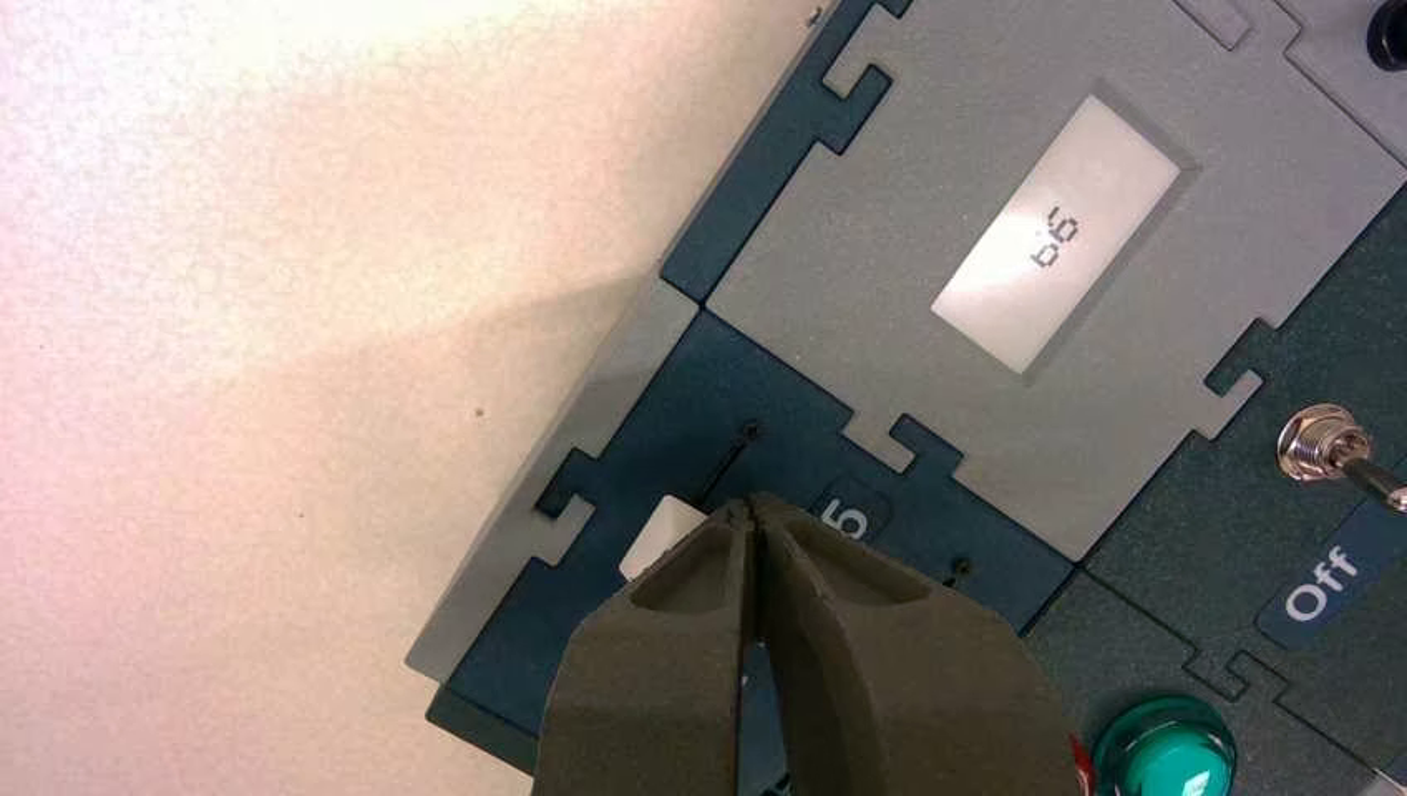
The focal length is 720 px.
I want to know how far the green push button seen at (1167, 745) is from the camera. 15.9 cm, roughly.
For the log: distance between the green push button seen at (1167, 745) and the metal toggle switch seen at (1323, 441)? Close to 7.4 cm.
